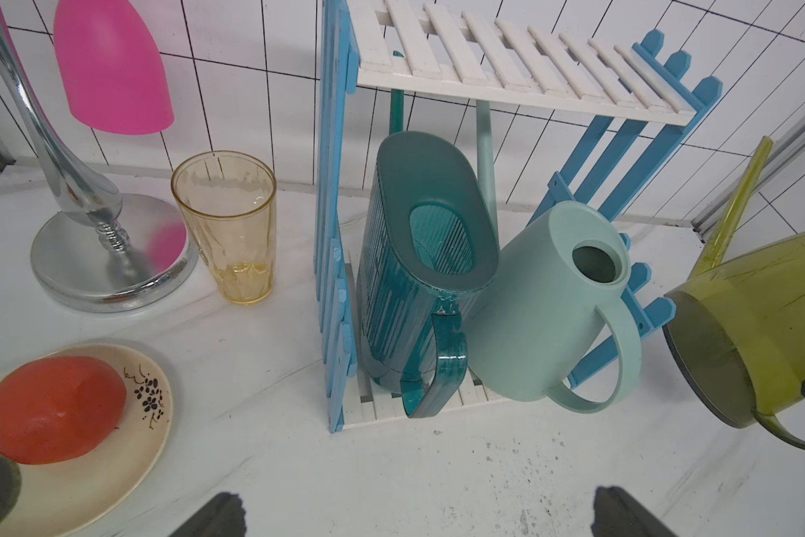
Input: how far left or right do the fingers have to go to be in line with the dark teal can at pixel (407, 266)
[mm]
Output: right 4
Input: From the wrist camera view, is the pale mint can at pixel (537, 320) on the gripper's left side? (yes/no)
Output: No
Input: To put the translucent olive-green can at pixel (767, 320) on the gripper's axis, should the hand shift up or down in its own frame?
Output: down
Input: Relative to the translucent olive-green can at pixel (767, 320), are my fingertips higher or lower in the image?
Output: Lower
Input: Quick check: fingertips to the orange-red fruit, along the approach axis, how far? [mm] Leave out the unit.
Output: 139
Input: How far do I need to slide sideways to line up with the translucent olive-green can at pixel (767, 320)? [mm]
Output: right 325
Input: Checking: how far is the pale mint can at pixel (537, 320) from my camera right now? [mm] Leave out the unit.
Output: 323
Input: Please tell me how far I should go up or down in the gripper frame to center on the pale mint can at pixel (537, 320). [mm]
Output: down 75
